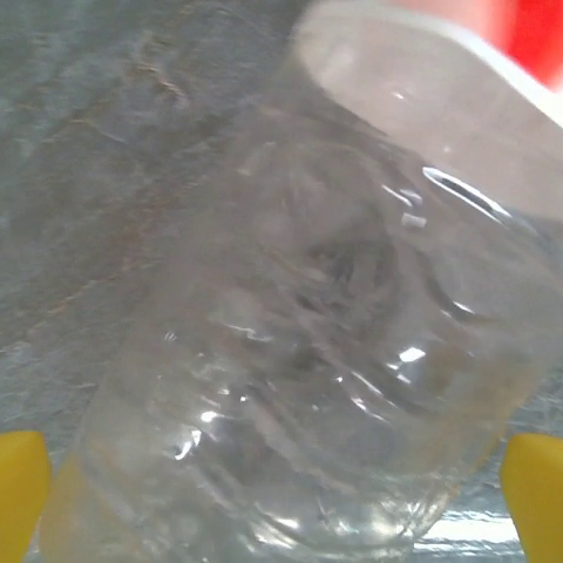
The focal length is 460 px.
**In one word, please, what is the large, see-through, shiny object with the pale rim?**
Container

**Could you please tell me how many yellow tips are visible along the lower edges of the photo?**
There are two yellow tips visible.

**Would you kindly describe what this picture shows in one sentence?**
A clear, shiny plastic container with a pale rim is seen close up over a grey, stone-like surface, with a yellow tip at each lower side and something blurry and red at the top right.

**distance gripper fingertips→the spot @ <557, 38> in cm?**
roughly 11.5 centimetres

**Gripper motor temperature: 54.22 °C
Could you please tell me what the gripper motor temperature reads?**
It reads 54.22 °C.

